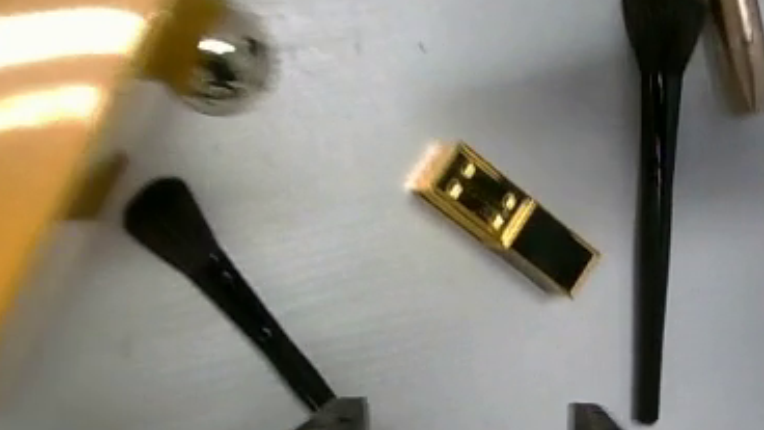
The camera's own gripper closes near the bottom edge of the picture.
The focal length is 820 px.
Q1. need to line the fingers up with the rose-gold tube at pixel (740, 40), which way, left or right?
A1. right

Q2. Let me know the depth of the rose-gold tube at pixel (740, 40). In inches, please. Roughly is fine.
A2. 14

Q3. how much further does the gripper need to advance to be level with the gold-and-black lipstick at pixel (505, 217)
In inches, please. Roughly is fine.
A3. 6

